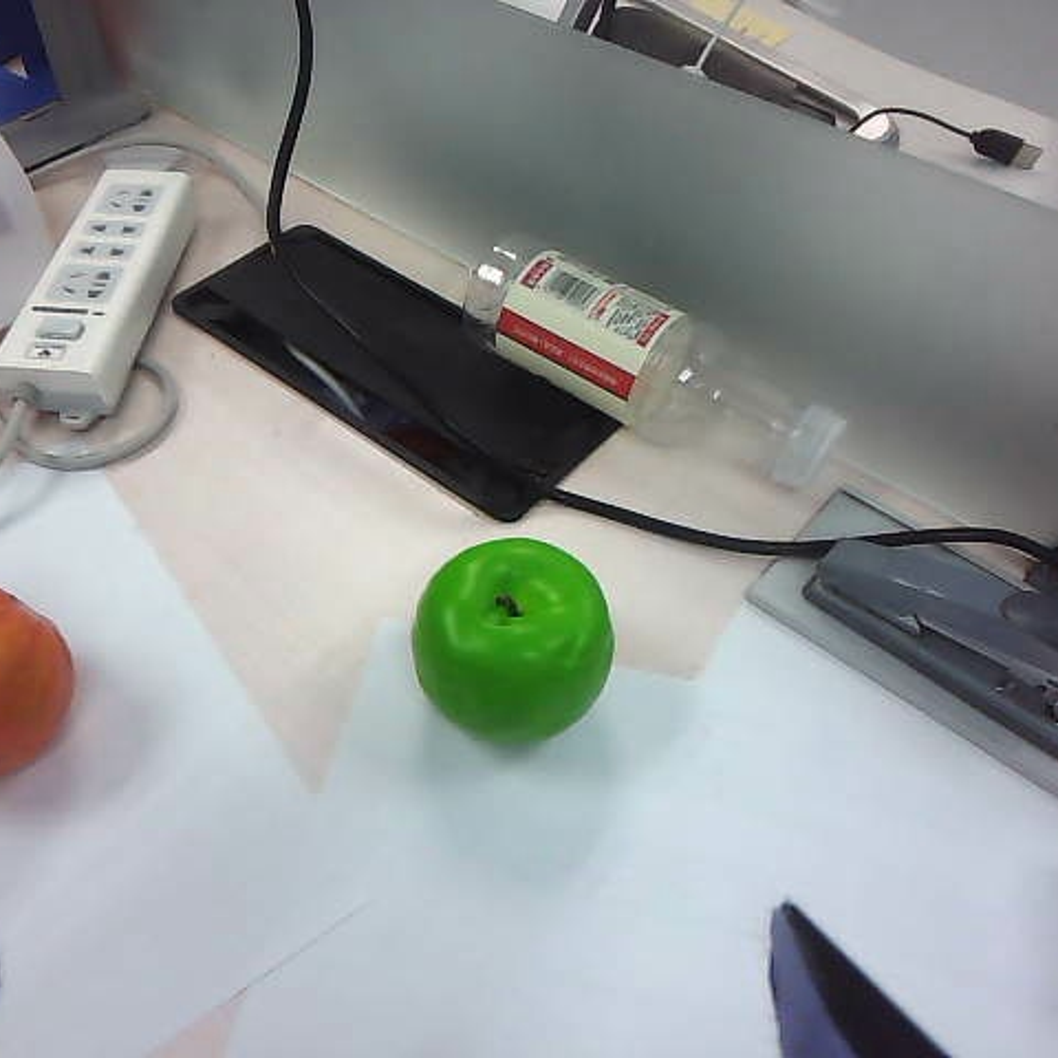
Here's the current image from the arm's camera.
What is the maximum extent of the plastic bottle near (622, 351) in millimetres? -> The length of the plastic bottle near (622, 351) is about 206mm.
Does the plastic bottle near (622, 351) fit in 20mm of space side to side? Return a boolean. -> false
Q: distance between the power strip near (65, 358) and the paper sheet near (578, 891) in millimetres? -> The paper sheet near (578, 891) lies at a distance from the power strip near (65, 358) of about 357mm.
